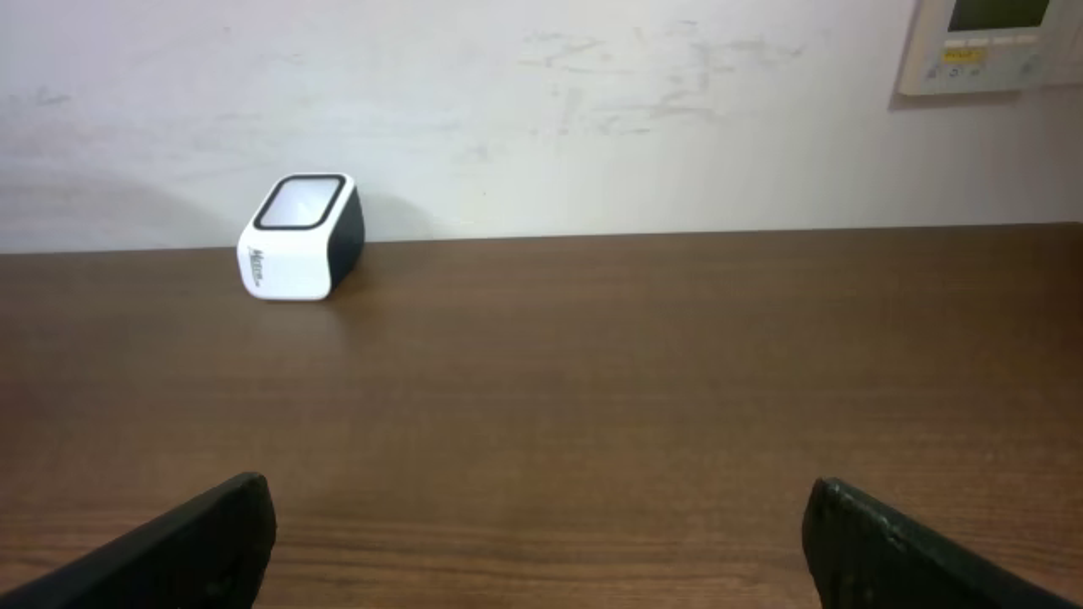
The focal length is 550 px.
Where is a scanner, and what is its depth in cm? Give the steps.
Pixel: (303, 237)
Endpoints: (241, 237), (364, 237)
Apparent size = 364 − 241 = 123 px
Real size ≈ 12.1 cm
Distance = focal length × real size / apparent size = 550 × 12.1 / 123 = 54.1 cm
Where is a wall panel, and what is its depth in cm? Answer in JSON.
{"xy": [992, 41], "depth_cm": 52.8}
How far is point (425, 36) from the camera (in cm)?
54.2
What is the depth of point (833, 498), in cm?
8.6
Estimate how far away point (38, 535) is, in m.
0.304
